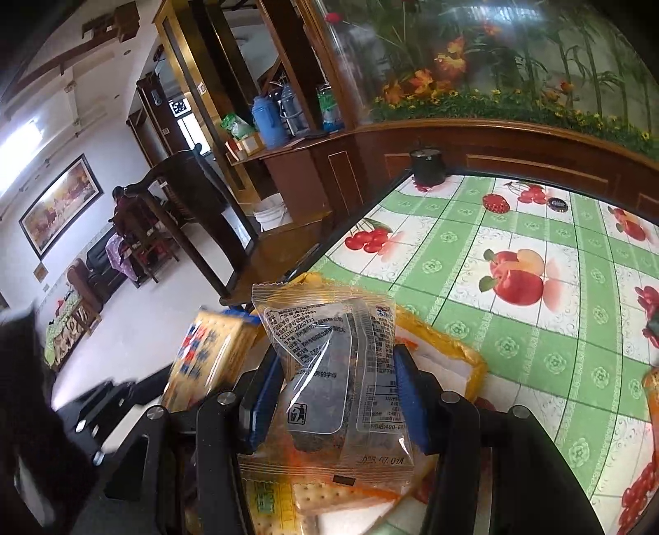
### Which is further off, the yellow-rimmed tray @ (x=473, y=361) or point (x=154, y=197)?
point (x=154, y=197)

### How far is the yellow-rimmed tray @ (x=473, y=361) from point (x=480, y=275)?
0.126 m

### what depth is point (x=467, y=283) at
0.234 m

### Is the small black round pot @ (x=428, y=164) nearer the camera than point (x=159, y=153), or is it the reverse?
the small black round pot @ (x=428, y=164)

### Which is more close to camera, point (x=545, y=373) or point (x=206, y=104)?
point (x=545, y=373)

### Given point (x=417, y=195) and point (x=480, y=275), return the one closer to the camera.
point (x=480, y=275)

